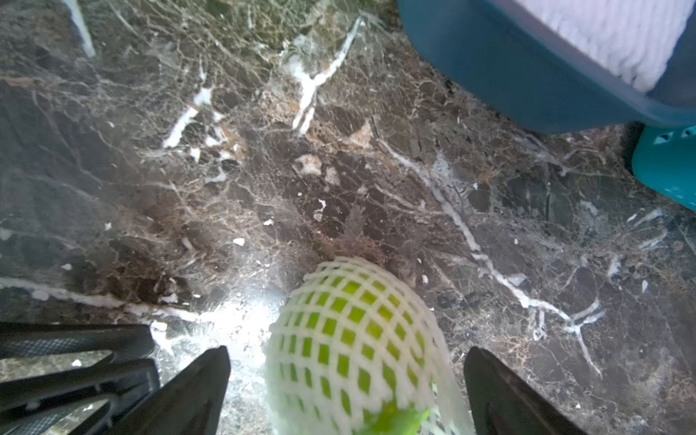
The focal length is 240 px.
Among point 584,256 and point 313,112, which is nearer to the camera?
point 313,112

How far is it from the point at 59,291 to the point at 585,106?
0.280 meters

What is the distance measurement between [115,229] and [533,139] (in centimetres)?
25.9

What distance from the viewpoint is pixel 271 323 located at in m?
0.152

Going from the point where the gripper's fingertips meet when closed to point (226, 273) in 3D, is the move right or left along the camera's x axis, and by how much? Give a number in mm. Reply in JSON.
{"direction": "left", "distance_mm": 71}

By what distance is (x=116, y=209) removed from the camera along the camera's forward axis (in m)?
0.136

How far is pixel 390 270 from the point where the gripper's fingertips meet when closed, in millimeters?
72

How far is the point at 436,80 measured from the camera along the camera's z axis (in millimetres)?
148

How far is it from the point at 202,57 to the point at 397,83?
11.1cm

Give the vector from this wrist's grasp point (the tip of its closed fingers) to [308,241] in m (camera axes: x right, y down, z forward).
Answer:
(-0.023, -0.040, 0.054)

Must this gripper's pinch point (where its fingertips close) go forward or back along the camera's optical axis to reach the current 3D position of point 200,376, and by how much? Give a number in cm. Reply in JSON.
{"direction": "back", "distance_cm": 1.8}

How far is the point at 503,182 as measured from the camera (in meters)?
0.159

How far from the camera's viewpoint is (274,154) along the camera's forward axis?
0.142 meters

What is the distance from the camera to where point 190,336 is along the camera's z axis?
0.483 feet

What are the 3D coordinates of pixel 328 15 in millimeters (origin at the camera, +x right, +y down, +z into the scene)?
(-9, -110, 138)

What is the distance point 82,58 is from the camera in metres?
0.127

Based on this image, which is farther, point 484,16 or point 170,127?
point 170,127

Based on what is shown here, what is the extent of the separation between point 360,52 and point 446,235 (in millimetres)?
117

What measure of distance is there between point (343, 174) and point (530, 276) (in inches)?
5.69

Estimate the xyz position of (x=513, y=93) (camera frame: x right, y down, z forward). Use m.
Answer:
(0.086, -0.061, 0.124)

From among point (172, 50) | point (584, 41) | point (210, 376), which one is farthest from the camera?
point (172, 50)

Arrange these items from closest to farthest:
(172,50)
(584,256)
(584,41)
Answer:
(584,41), (172,50), (584,256)

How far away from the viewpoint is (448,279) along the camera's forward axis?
16.2 centimetres

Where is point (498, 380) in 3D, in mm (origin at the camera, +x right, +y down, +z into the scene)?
(47, 45, 74)

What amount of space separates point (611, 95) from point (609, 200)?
0.388 feet

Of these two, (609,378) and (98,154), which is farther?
(609,378)

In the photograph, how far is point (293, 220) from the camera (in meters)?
0.147
